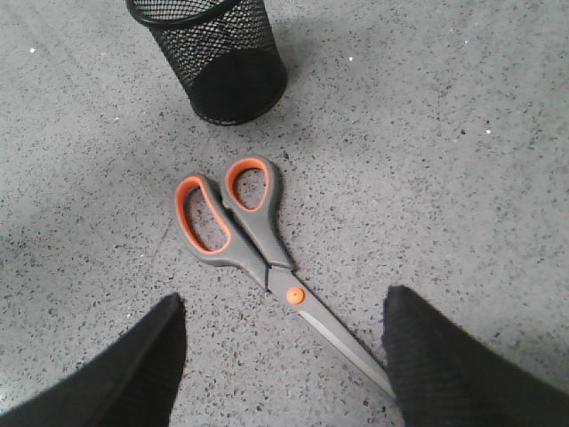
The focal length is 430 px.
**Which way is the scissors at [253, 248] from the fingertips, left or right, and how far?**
The TCP must translate sideways to align with the scissors at [253, 248], by 20 mm to the left.

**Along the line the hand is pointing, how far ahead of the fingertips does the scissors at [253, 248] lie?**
The axial distance from the jaws to the scissors at [253, 248] is 146 mm.

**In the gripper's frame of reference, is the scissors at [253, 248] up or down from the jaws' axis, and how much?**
The up/down offset of the scissors at [253, 248] from the tool axis, in the gripper's own frame, is 50 mm down.

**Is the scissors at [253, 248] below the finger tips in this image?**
No.

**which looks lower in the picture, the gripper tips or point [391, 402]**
In the picture, point [391, 402] appears lower than the gripper tips.

